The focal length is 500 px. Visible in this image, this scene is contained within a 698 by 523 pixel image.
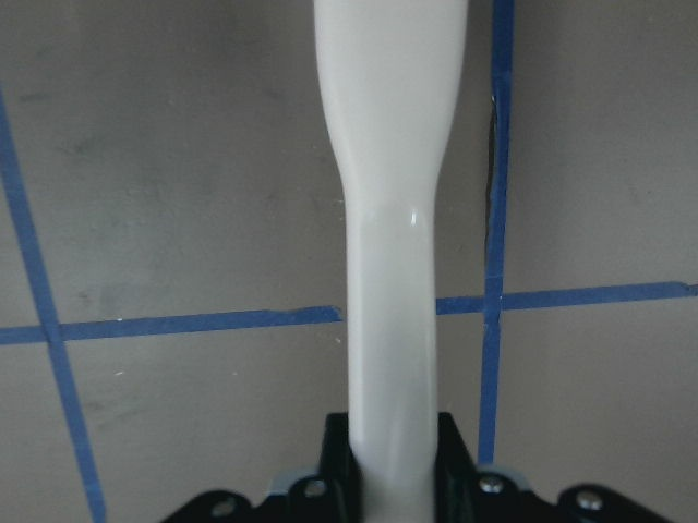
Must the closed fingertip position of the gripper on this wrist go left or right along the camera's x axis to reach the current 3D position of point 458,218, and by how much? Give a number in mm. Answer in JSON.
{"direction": "right", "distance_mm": 42}

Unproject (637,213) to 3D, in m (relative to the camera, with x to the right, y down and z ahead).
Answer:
(0.147, -0.024, 0.262)

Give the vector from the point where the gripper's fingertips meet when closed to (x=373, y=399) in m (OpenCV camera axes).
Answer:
(-0.006, -0.024, -0.030)

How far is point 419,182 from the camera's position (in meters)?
0.13

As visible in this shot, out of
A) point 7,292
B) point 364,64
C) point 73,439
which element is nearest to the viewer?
point 364,64

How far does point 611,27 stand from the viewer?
0.23m

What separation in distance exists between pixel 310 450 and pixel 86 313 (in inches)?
5.83

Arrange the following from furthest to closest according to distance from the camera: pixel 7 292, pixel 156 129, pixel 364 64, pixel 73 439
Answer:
pixel 73 439 > pixel 7 292 > pixel 156 129 > pixel 364 64

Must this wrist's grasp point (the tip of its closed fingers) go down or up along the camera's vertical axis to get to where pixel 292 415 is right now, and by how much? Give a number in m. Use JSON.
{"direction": "down", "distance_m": 0.032}

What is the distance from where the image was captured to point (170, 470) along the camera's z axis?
302mm

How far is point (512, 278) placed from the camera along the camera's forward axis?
0.27 metres

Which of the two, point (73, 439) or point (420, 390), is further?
point (73, 439)

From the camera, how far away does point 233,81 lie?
234mm

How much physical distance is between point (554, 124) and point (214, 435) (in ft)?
0.83

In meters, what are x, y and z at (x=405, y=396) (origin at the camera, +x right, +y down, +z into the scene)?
(0.013, 0.035, 0.130)

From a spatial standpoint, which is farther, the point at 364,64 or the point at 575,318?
the point at 575,318

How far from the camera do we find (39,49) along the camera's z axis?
22.6 cm

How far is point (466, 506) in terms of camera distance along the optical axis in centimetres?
11.3

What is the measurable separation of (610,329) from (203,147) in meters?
0.24

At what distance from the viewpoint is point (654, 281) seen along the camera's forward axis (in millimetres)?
275

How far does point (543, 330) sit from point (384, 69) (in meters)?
0.20

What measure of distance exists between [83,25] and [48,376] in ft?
0.61

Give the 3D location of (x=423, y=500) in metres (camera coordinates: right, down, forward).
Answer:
(0.018, 0.063, 0.131)

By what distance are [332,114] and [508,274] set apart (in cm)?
16.7

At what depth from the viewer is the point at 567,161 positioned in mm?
252

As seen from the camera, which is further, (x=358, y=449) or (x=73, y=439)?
(x=73, y=439)

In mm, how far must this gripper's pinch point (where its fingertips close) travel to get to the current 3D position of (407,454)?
32
